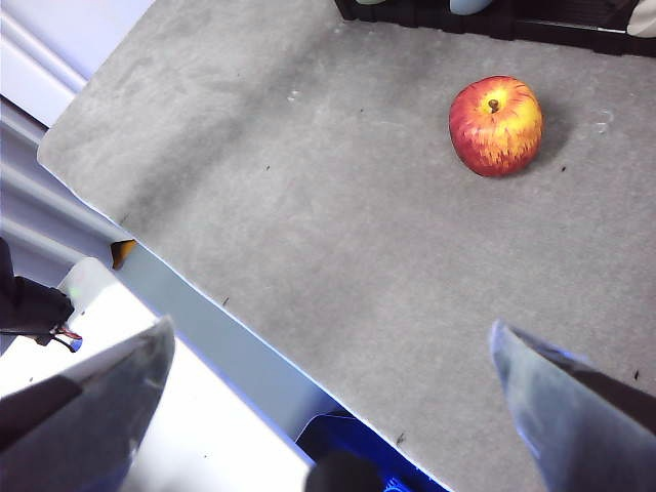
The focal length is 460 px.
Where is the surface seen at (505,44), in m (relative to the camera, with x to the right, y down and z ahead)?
(0.166, -0.196, 0.455)

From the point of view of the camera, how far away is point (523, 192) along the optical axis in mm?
384

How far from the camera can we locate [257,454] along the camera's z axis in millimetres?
380

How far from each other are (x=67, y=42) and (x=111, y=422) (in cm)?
155.2

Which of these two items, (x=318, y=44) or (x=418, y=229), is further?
(x=318, y=44)

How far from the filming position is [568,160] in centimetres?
37.9

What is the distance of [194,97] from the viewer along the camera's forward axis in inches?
25.29

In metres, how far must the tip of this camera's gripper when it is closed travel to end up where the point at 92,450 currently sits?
0.07

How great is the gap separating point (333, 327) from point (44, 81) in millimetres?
1364

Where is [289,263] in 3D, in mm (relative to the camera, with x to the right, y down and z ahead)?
(-46, 19, 452)

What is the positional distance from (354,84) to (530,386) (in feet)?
1.51

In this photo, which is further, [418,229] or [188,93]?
[188,93]

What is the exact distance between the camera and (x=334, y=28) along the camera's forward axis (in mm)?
579

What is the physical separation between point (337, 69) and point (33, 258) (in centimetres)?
131.9

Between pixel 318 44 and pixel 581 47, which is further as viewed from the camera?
pixel 318 44

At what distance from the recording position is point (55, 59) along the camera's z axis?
52.34 inches

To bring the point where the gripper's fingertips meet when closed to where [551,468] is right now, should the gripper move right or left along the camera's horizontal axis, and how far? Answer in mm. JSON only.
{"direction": "right", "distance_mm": 49}

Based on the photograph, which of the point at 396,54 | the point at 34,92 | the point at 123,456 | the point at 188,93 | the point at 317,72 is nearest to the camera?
the point at 123,456

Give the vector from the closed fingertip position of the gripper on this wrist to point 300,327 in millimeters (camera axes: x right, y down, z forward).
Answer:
(-32, 49, 283)

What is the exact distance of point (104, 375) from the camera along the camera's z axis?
0.10m

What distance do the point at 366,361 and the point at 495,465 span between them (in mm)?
118

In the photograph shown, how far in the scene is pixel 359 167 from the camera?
18.33 inches

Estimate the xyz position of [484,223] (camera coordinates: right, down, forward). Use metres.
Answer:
(0.124, -0.017, 0.386)

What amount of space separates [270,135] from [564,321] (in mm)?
370

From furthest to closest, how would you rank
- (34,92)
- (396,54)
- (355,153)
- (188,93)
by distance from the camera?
(34,92)
(188,93)
(396,54)
(355,153)

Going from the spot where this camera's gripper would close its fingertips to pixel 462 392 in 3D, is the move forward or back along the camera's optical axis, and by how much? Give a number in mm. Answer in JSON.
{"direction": "forward", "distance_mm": 204}

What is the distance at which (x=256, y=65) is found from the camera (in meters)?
0.61
